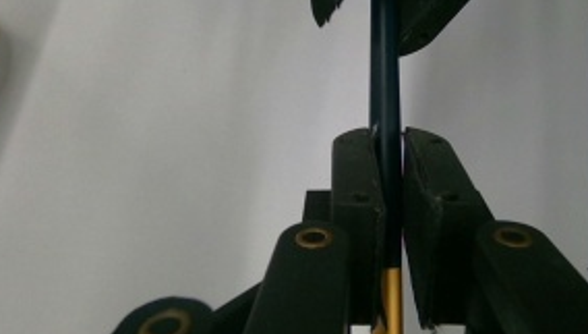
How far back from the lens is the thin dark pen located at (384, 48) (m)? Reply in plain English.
The camera sees the thin dark pen located at (384, 48) at a depth of 0.09 m.
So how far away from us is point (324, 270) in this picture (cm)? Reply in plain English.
From the viewpoint of this photo, point (324, 270) is 6 cm away.
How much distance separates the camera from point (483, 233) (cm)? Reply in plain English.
In this image, the depth of point (483, 233) is roughly 7 cm.
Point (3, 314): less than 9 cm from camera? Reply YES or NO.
NO.
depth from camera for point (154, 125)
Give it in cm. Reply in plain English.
From the viewpoint of this photo, point (154, 125) is 22 cm away.
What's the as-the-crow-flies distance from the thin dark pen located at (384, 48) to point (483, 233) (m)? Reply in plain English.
Taking depth into account, the thin dark pen located at (384, 48) and point (483, 233) are 0.04 m apart.
